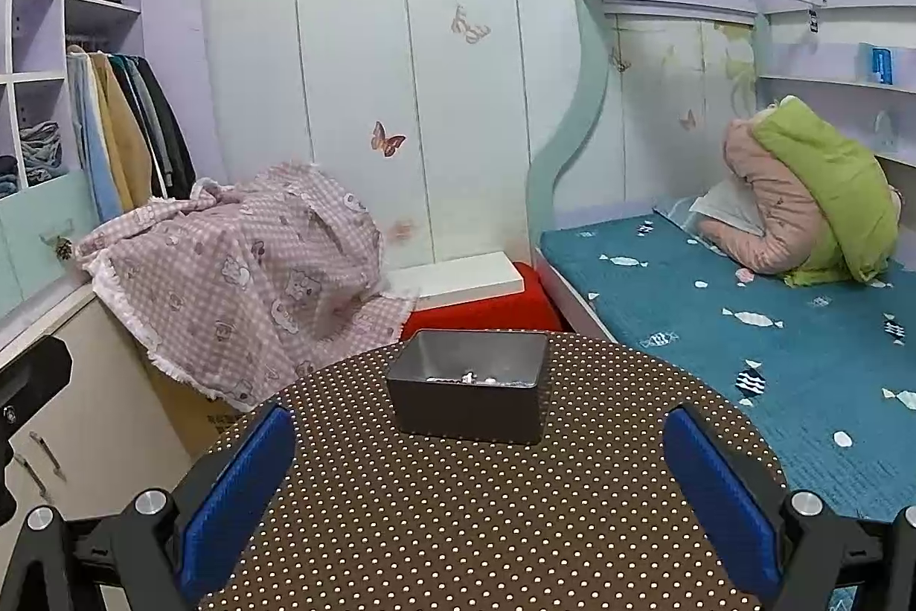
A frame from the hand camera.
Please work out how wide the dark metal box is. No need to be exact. Looks like 14 centimeters.
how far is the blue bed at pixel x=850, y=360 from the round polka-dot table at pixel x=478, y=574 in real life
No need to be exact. Estimated: 99 centimeters.
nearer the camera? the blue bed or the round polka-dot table It looks like the round polka-dot table is nearer.
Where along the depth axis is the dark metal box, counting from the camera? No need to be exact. It's roughly 39 centimeters from the lens.
